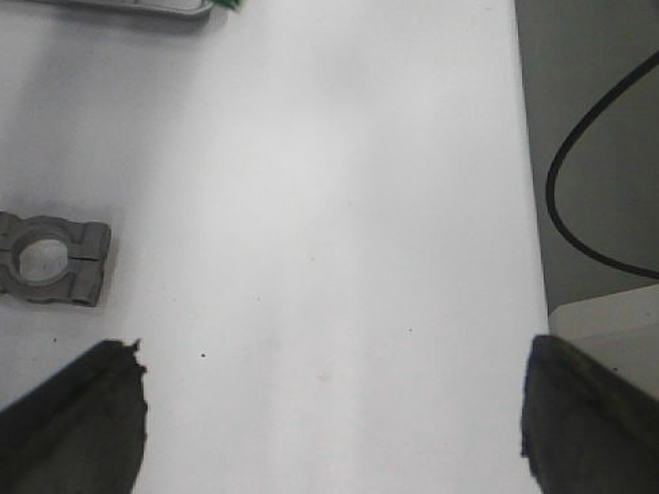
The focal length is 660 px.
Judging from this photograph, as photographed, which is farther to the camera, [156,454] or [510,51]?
[510,51]

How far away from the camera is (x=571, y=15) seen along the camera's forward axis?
1.15 meters

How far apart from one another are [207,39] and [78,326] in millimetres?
167

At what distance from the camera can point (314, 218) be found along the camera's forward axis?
0.32 meters

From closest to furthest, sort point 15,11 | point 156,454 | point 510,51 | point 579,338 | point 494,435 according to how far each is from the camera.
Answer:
point 156,454
point 494,435
point 15,11
point 510,51
point 579,338

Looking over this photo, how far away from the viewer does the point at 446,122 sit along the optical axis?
355 mm

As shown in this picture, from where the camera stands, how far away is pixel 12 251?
0.29 metres

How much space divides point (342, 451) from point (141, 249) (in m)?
0.13

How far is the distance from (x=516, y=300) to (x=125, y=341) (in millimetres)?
182

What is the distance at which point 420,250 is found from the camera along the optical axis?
12.77 inches

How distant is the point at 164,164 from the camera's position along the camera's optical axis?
0.33 meters

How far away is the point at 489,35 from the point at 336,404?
230mm

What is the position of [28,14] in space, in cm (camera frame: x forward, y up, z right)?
(34.8, 12.3, -15.8)

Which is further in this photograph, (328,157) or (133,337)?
(328,157)

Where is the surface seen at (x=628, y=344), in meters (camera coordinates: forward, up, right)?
(0.664, -0.096, 0.297)

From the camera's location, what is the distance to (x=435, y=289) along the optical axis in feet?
1.04

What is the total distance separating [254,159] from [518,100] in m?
0.15

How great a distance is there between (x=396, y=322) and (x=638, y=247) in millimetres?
796

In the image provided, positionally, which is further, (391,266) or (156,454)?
(391,266)

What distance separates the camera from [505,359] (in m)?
0.31

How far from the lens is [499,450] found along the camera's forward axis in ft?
0.96

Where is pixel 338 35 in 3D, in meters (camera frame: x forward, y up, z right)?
(0.369, 0.119, 0.005)

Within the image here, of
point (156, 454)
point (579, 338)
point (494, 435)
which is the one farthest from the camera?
point (579, 338)
